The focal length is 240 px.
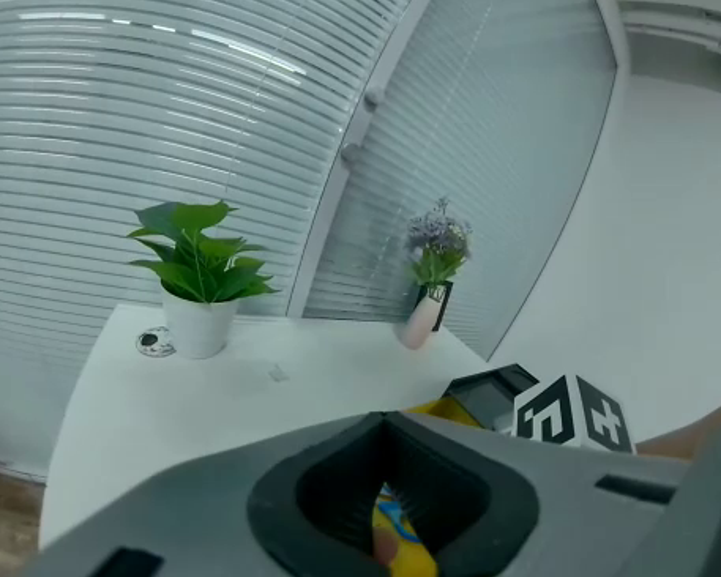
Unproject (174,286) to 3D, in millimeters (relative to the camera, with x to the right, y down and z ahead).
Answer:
(-222, -5, 249)

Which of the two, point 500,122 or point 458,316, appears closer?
point 500,122

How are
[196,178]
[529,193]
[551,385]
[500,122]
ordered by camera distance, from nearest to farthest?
[551,385], [196,178], [500,122], [529,193]

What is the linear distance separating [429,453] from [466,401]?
0.296m

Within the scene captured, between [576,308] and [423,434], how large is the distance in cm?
123.4

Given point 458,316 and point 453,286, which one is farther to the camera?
point 458,316

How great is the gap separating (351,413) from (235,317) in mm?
268

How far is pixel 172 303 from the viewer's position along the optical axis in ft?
0.799

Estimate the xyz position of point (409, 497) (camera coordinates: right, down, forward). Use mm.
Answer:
(18, 82, 73)

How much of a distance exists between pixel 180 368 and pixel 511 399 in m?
0.520

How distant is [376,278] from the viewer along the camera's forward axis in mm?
562

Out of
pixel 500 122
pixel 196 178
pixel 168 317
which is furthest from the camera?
pixel 500 122

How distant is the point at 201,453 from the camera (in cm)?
18.3

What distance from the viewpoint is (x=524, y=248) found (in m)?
0.819

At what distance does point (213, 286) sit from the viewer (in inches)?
10.46

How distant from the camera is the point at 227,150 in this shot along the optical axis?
0.327m

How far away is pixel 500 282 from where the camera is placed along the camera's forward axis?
2.779ft

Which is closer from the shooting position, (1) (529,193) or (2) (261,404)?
(2) (261,404)

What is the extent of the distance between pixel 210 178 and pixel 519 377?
0.665 metres

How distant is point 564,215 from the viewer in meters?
0.869

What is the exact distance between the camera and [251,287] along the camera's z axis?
0.987 feet

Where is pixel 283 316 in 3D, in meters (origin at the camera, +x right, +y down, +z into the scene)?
(-0.158, 0.055, 0.474)

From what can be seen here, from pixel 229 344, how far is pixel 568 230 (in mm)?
1371
